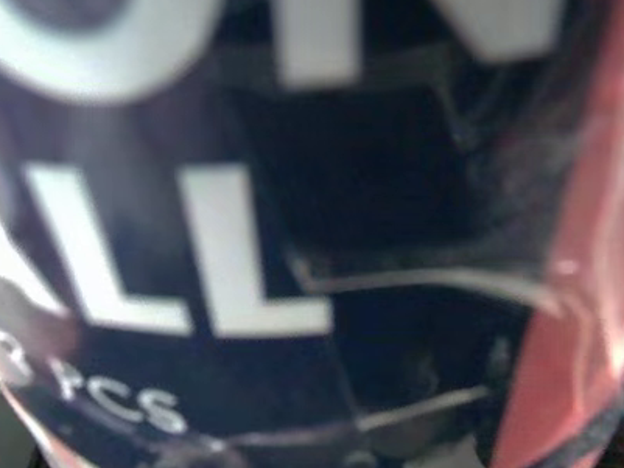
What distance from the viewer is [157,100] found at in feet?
0.120

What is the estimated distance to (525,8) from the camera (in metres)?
0.036

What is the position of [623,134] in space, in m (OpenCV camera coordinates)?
(0.021, -0.007, 0.042)

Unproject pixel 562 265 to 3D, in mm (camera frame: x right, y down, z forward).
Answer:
(19, 2, 47)

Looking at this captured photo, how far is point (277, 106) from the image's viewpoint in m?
0.036

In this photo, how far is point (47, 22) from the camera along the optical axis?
0.035m

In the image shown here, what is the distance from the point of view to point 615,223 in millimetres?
47

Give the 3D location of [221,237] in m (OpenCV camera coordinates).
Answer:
(-0.006, 0.000, 0.041)

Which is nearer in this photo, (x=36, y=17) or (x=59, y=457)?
(x=36, y=17)

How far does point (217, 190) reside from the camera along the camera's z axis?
0.039 metres

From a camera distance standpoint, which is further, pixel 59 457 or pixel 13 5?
pixel 59 457

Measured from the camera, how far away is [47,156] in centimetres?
4.0

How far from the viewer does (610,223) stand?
0.046 metres

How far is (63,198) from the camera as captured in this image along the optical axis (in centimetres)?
4.1
